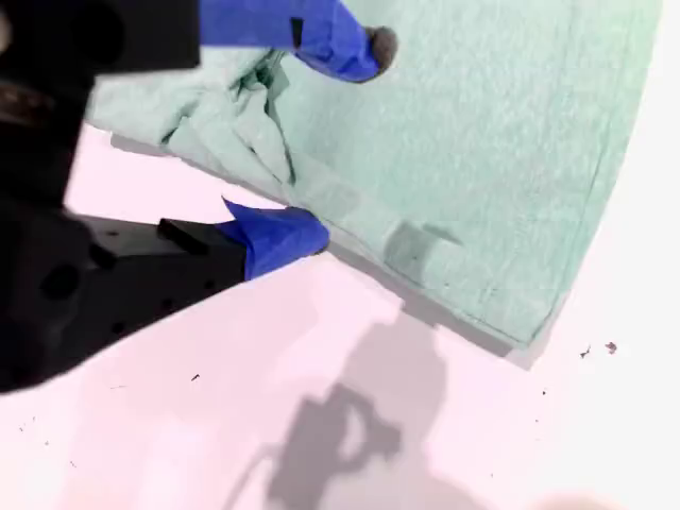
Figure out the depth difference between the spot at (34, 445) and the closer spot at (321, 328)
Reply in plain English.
Behind the spot at (321, 328), at a greater camera distance, sits the spot at (34, 445), by 8.5 cm.

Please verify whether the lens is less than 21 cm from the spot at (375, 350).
Yes.

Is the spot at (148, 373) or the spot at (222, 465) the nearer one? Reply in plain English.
Between the spot at (148, 373) and the spot at (222, 465), the one closer to the camera is the spot at (222, 465).

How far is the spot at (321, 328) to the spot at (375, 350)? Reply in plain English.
A string stretched from the spot at (321, 328) to the spot at (375, 350) would measure 2.4 cm.

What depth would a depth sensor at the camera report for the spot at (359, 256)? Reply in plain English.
The distance from the camera to the spot at (359, 256) is 14.9 cm.

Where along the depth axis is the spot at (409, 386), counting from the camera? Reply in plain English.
Judging by eye, the spot at (409, 386) is 13.3 cm from the camera.

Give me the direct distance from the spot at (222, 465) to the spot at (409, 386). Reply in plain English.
The estimated distance from the spot at (409, 386) to the spot at (222, 465) is 9.1 cm.

